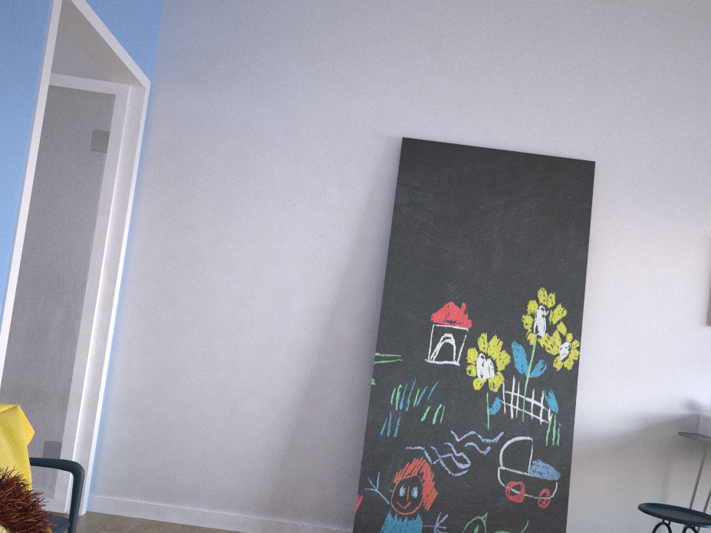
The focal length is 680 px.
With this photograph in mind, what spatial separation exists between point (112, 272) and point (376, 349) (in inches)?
52.2

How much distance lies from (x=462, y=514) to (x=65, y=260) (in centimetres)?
221

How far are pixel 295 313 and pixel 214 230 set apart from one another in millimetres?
578

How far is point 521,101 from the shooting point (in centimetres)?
345

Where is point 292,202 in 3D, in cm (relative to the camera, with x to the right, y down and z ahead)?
(-31, -32, 340)

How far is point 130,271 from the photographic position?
11.0ft

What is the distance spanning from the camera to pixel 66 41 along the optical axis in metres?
3.50

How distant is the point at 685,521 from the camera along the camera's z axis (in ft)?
8.59

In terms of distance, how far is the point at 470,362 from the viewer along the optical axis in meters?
3.17

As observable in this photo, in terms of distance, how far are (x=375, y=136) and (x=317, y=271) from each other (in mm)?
736

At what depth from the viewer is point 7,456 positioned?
113cm

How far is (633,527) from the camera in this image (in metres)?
3.21

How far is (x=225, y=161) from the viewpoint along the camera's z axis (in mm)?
3423

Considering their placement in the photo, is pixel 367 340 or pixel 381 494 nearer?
pixel 381 494

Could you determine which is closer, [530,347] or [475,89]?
[530,347]

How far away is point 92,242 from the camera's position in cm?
327

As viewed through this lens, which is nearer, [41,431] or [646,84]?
[41,431]

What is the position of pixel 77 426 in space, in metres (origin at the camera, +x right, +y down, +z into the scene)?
(-1.31, 0.75, 3.17)

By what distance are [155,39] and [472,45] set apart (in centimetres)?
159

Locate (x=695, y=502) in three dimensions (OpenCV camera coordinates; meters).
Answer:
(1.64, 1.14, 3.22)

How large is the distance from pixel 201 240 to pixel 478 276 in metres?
1.37
